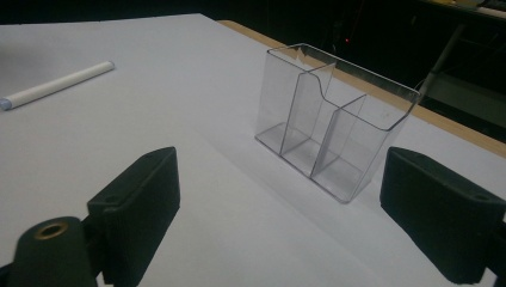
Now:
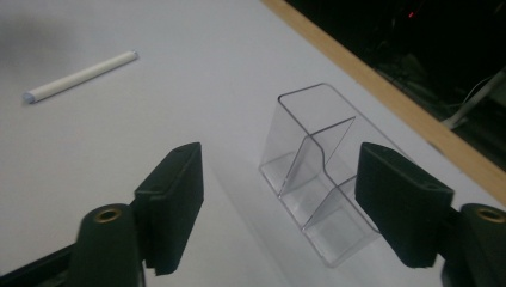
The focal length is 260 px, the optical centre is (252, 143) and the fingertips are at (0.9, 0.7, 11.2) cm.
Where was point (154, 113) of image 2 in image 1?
[140, 107]
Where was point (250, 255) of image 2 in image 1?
[266, 205]
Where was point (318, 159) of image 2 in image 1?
[315, 91]
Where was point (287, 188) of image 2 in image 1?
[285, 149]
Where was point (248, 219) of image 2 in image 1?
[256, 178]
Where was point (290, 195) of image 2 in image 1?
[290, 154]
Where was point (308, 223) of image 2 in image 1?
[314, 168]
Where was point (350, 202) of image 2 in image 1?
[357, 119]
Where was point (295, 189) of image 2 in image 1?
[294, 149]
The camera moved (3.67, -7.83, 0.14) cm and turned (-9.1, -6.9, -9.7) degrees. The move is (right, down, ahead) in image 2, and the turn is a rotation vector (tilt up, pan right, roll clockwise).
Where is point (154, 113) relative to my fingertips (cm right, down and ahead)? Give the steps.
Match in image 1: (140, 107)
Lens distortion: small
Corrected for the turn = (140, 107) rotated by (9.1, 6.9, 9.7) degrees = (183, 50)
Disparity in y = 50 − 113 = -63 px
Pixels from centre = 50 − 143 = -93 px
Depth = (focal length × move down − pixels from centre × move ahead) ÷ disparity = (260 × (-7.83) − (-93) × 0.14) ÷ (-63) = (-2035.8 − (-13.02)) ÷ (-63) = -2022.78 ÷ (-63) = 32.1 cm
Right of the camera = (x − centre x) × depth ÷ focal length = (154 − 252) × 32.1 ÷ 260 = -12.1 cm
Down from the camera = (y − centre y) × depth ÷ focal length = (113 − 143) × 32.1 ÷ 260 = -3.7 cm
Offset = (right, down, depth) − fingertips = (-12.1, -3.7, 32.1) − (0.9, 0.7, 11.2) = (-13.0, -4.4, 20.9) cm
Would the fingertips close on that exact spot? no
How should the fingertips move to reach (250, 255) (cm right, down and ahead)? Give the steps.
Match in image 1: (266, 205)
Lens distortion: small
Corrected for the turn = (266, 205) rotated by (9.1, 6.9, 9.7) degrees = (290, 167)
Disparity in y = 167 − 255 = -88 px
Pixels from centre = 167 − 143 = 24 px
Depth = (focal length × move down − pixels from centre × move ahead) ÷ disparity = (260 × (-7.83) − 24 × 0.14) ÷ (-88) = (-2035.8 − 3.36) ÷ (-88) = -2039.16 ÷ (-88) = 23.2 cm
Right of the camera = (x − centre x) × depth ÷ focal length = (250 − 252) × 23.2 ÷ 260 = -0.2 cm
Down from the camera = (y − centre y) × depth ÷ focal length = (255 − 143) × 23.2 ÷ 260 = 10.0 cm
Offset = (right, down, depth) − fingertips = (-0.2, 10.0, 23.2) − (0.9, 0.7, 11.2) = (-1.1, 9.3, 12.0) cm
Would the fingertips close on that exact spot? no
